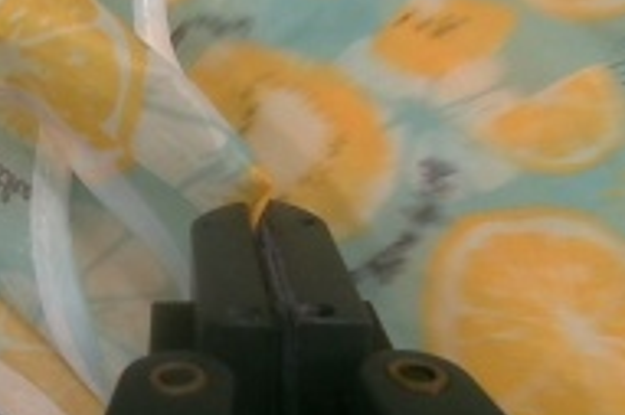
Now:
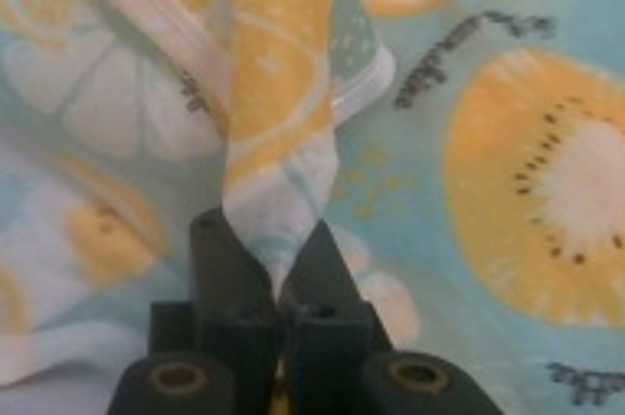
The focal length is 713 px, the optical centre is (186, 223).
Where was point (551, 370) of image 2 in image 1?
hidden
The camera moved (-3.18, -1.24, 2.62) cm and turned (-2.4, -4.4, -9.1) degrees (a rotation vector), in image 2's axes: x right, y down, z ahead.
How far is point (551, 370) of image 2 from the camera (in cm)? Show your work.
In image 1: hidden, so can't triangulate
Estimated depth ≈ 10.4 cm
